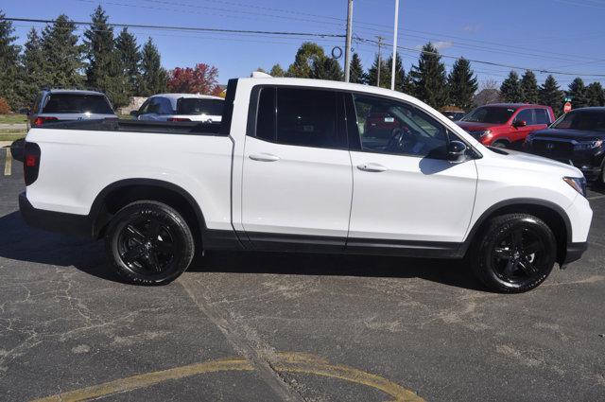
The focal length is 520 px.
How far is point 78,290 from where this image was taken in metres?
4.62

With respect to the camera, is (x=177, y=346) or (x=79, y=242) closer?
(x=177, y=346)

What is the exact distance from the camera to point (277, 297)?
4.61 metres

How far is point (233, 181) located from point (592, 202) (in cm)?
797

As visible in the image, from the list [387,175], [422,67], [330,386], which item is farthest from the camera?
[422,67]

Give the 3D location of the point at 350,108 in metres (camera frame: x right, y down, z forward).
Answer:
(0.42, -0.82, 4.64)

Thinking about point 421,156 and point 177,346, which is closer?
point 177,346

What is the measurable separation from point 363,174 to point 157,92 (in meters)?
78.0

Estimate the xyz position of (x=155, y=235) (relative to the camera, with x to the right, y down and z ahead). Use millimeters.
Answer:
(-1319, 314, 4703)

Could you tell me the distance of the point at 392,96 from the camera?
15.5 ft

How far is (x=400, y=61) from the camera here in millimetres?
67875

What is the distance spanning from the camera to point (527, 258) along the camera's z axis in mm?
4836

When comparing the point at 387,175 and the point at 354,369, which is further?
the point at 387,175

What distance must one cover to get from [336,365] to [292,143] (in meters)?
1.92

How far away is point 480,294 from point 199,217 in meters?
2.66

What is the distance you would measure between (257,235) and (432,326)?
1.65m

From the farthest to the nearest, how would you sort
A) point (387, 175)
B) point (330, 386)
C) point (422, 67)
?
1. point (422, 67)
2. point (387, 175)
3. point (330, 386)

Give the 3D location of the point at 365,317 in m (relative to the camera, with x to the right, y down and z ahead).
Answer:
(0.51, 0.94, 4.24)

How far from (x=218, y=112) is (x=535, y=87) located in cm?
7551

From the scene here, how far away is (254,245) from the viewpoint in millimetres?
4676

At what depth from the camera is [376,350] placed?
12.1 ft

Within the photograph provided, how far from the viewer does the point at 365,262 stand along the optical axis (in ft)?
18.6

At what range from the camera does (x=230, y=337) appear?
3.82 meters
